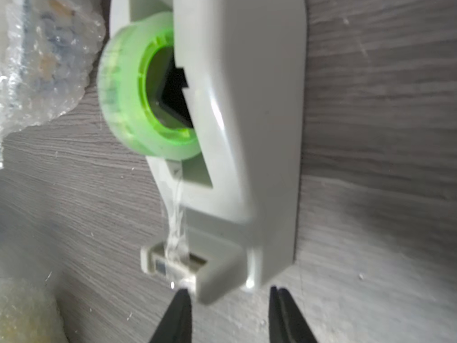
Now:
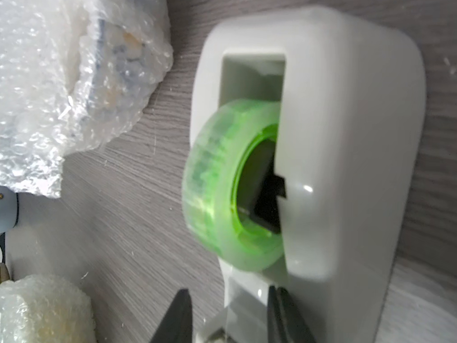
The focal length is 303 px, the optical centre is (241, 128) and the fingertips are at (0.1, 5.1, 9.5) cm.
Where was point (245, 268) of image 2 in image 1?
[169, 157]
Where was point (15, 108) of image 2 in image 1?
out of view
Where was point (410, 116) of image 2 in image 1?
[292, 21]
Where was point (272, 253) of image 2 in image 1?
[190, 145]
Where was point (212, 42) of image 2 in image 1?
out of view
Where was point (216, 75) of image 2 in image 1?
[126, 5]
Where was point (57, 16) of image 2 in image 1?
out of view
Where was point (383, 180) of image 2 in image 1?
[274, 72]
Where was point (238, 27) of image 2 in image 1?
out of view
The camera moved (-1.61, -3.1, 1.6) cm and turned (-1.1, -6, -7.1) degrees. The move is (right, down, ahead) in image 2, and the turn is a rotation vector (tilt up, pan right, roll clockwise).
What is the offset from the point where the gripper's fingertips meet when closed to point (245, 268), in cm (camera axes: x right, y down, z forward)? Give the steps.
In image 1: (169, 157)
Lens distortion: small
Without the rotation = (169, 157) rotated by (1.1, 6, 7.1) degrees = (199, 144)
Shift in y = 144 - 268 = -124 px
Pixels from centre = 144 - 128 = 16 px
Depth = (focal length * move down - pixels from centre * move ahead) / shift = (303 * (-3.1) - 16 * 1.6) / (-124) = (-939.3 - 25.6) / (-124) = -964.9 / (-124) = 7.8 cm
Right of the camera ~ 0.1 cm
Down from the camera ~ 3.3 cm
Offset = (right, down, depth) - fingertips = (0.1, 3.3, 7.8) - (0.1, 5.1, 9.5) = (0.0, -1.8, -1.7) cm
Between the fingers? no
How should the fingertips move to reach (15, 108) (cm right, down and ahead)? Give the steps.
In image 1: out of view, so can't triangulate
Depth by eye ~ 15.0 cm
Right of the camera = (x - centre x) * depth / focal length = (15 - 241) * 15.0 / 303 = -11.2 cm
Down from the camera = (y - centre y) * depth / focal length = (108 - 128) * 15.0 / 303 = -1.0 cm
Offset = (right, down, depth) - fingertips = (-11.2, -1.0, 15.0) - (0.1, 5.1, 9.5) = (-11.3, -6.1, 5.5) cm
Between the fingers? no
